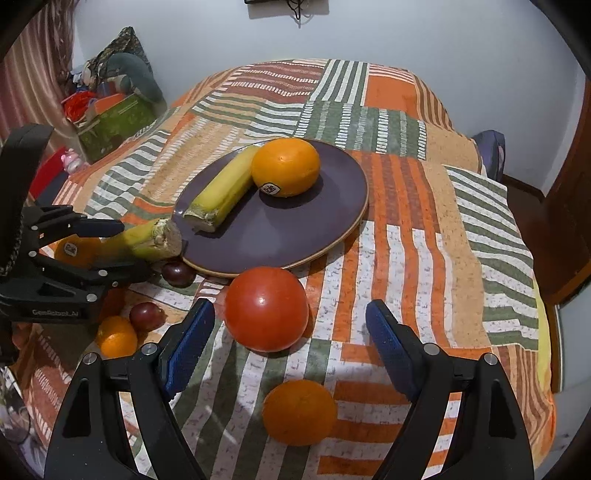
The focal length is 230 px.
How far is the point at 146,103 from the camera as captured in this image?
3.561 feet

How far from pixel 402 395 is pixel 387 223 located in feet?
0.444

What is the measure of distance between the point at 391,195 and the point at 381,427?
0.193 metres

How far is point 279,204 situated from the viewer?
20.5cm

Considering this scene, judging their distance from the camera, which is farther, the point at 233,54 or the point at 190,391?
the point at 233,54

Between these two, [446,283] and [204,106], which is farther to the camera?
[204,106]

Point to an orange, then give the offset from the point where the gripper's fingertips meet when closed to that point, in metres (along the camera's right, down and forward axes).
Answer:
(286, 166), offset (-0.003, -0.099, 0.047)

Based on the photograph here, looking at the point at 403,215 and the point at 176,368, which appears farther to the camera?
the point at 403,215

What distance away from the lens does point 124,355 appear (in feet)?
0.357

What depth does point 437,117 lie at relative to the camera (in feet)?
1.197

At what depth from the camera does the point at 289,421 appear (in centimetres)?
7.9

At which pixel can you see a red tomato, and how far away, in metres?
(266, 308), 0.103 metres

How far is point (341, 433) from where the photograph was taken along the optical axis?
9.0 cm

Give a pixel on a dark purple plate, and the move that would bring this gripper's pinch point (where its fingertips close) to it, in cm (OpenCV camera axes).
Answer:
(314, 229), offset (1.8, -4.8, 4.5)

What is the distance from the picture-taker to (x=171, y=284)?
0.163m

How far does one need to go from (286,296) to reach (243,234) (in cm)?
9.5

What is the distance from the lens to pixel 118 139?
811 millimetres

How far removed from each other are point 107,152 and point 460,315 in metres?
1.700

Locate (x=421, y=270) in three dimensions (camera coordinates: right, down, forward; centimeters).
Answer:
(9.8, 1.9, 14.8)

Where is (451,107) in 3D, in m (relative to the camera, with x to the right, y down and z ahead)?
(0.903, -0.764, 0.853)
